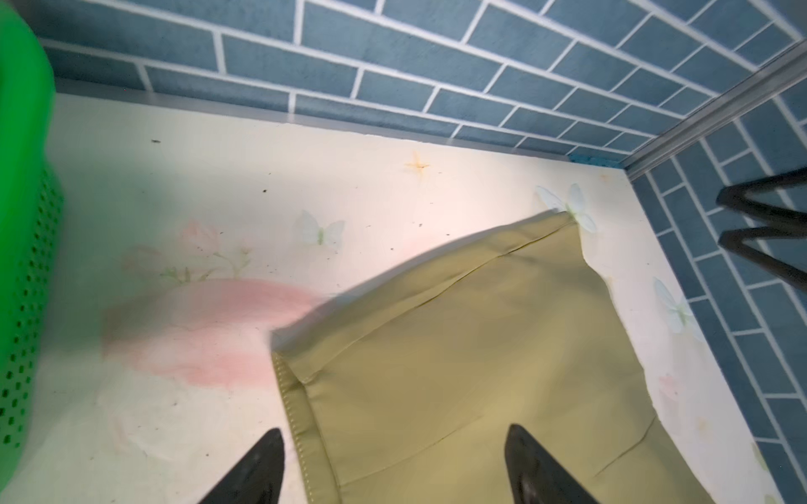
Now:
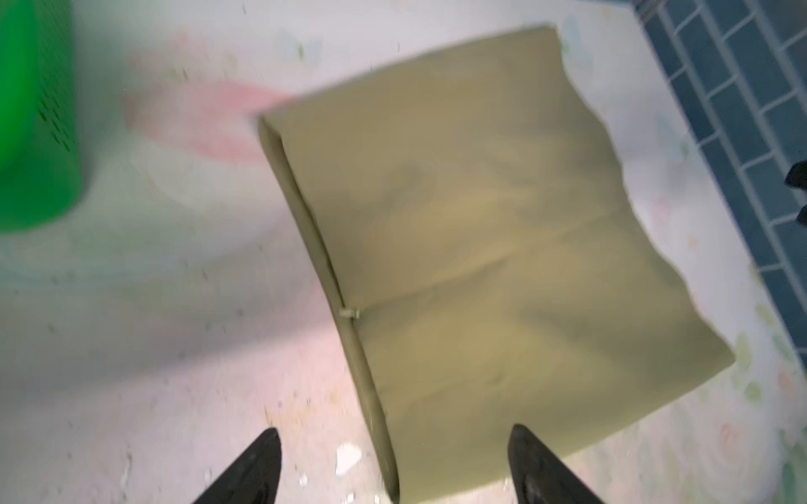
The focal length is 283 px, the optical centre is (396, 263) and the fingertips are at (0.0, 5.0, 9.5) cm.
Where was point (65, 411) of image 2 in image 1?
out of view
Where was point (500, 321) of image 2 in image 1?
out of view
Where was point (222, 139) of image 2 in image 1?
[220, 359]
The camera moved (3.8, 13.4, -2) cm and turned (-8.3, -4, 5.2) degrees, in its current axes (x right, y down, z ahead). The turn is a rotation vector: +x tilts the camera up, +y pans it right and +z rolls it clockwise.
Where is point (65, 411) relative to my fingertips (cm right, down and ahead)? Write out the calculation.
In image 1: out of view, so can't triangulate
Depth by eye ~ 16.7 cm
Right of the camera ~ -19.7 cm
Down from the camera ~ 8.2 cm
Offset = (right, down, depth) - fingertips = (-19.7, 8.2, 16.7) - (0.0, 5.0, 9.5) = (-19.7, 3.2, 7.2) cm
Between the fingers? no
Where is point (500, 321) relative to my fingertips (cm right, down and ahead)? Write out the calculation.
In image 1: out of view, so can't triangulate
Depth by eye ~ 25.8 cm
Right of the camera ~ 9.5 cm
Down from the camera ~ 4.9 cm
Offset = (right, down, depth) - fingertips = (9.5, 4.9, 25.8) - (0.0, 5.0, 9.5) = (9.5, -0.1, 16.3) cm
Between the fingers? no
